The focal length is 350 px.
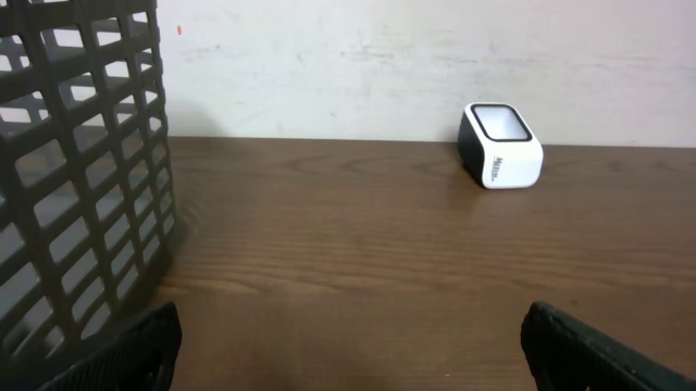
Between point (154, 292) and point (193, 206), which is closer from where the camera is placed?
point (154, 292)

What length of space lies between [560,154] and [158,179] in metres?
0.61

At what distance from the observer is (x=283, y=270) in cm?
34.1

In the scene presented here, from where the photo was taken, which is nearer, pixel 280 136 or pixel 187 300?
pixel 187 300

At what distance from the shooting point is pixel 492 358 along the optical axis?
0.27 metres

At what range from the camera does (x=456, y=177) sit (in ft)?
1.70

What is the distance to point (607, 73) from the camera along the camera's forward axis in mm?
581

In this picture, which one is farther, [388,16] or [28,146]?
[388,16]

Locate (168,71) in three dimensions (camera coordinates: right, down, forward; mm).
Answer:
(-278, -192, 534)

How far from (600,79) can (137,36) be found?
67.1cm

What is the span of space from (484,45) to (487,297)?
15.87 inches

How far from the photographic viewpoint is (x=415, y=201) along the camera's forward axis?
1.499 feet

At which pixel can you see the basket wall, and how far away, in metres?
(81, 163), 0.189 metres

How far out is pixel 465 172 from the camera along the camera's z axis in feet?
1.74

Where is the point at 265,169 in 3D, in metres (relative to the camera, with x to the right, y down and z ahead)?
(-0.122, -0.039, 0.511)

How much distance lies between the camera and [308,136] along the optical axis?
60.4 cm

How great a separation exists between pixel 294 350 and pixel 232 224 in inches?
7.13

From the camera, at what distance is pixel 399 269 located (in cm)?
34.9
